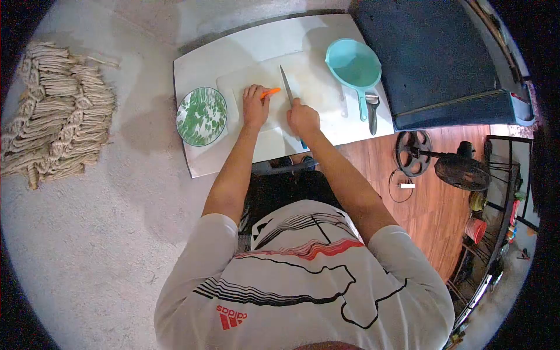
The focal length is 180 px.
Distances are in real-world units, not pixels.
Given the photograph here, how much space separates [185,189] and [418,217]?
197.0 centimetres

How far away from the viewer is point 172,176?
0.592 meters

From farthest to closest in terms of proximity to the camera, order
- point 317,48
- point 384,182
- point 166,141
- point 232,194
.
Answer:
point 384,182 > point 166,141 > point 317,48 > point 232,194

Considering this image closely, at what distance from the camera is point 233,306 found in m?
0.166

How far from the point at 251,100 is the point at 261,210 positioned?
358mm

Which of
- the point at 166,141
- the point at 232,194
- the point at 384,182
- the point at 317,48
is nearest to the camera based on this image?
the point at 232,194

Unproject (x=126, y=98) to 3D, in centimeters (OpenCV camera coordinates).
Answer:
(-46.2, -23.4, 39.5)

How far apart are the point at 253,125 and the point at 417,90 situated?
0.698 metres

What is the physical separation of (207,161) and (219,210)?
325mm

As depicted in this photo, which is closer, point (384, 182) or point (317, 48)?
point (317, 48)

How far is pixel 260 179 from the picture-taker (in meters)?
0.620

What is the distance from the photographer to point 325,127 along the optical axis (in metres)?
0.562

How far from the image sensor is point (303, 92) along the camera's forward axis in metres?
0.551

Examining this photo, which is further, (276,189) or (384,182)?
(384,182)

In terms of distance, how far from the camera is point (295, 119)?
0.500m

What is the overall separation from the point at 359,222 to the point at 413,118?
51.4 centimetres

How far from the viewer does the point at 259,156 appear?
23.55 inches

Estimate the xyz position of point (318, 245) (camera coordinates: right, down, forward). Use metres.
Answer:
(0.084, 0.131, 0.291)

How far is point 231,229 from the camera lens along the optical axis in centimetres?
30.6

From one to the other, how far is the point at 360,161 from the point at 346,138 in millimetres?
924

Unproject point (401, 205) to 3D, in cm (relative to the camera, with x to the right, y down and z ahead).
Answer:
(123.1, 31.7, 133.7)

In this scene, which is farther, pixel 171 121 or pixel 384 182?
pixel 384 182

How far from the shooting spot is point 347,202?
37.4 cm
